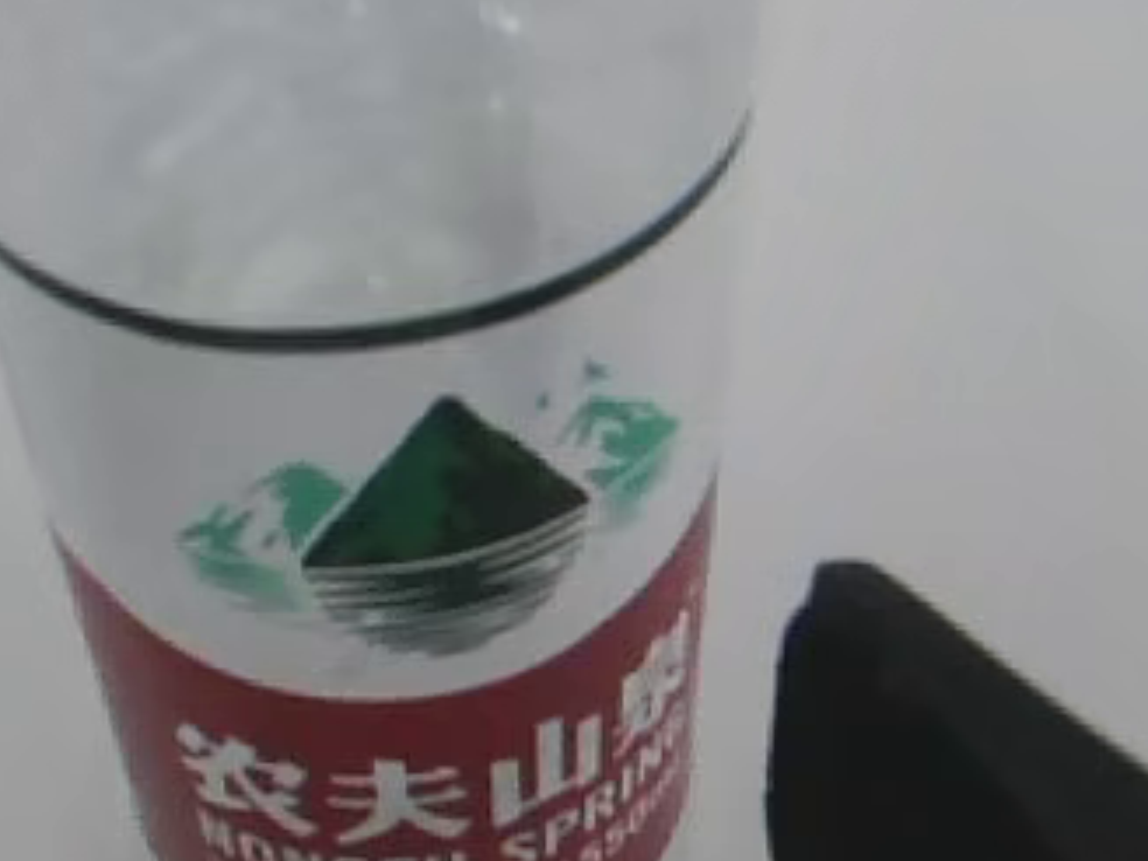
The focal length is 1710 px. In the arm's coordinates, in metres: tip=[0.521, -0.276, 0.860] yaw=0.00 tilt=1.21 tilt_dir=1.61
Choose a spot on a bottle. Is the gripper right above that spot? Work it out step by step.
Bottle: at (365, 509)
Spot straight below the gripper: (318, 714)
Gap right in the image ≈ 0.005 m
Gap up in the image ≈ 0.004 m
Image right, in the arm's axes = (cos(yaw), sin(yaw)) = (cos(0.00), sin(0.00)) = (1.000, 0.000)
Image up, in the arm's axes = (-sin(yaw), cos(yaw)) = (0.000, 1.000)
Move = gap right * image right + gap up * image up = 0.005 * (1.000, 0.000) + 0.004 * (0.000, 1.000) = (0.005, 0.004) m
Goal = tip + move = (0.521, -0.276) + (0.005, 0.004) = (0.526, -0.272) m
Distance to move = sqrt(0.005^2 + 0.004^2) = 0.006 m
Lined up (within 0.02 m)? 0.006 < 0.02, so yes
